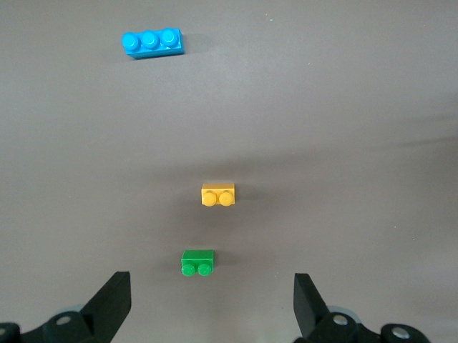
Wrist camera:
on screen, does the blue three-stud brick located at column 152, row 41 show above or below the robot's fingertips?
In the image, the blue three-stud brick located at column 152, row 41 is above the robot's fingertips.

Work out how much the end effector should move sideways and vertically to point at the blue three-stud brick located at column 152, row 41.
Correction is 11.8 centimetres left and 25.1 centimetres up.

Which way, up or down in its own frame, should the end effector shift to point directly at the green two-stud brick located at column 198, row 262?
Go down.

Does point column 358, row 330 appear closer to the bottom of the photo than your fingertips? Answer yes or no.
Yes.

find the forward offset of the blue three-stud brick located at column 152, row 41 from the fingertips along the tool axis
30.2 centimetres along the approach axis.

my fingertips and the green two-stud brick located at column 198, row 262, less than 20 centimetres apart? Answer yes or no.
No.

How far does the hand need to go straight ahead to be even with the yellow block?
About 35.4 centimetres.

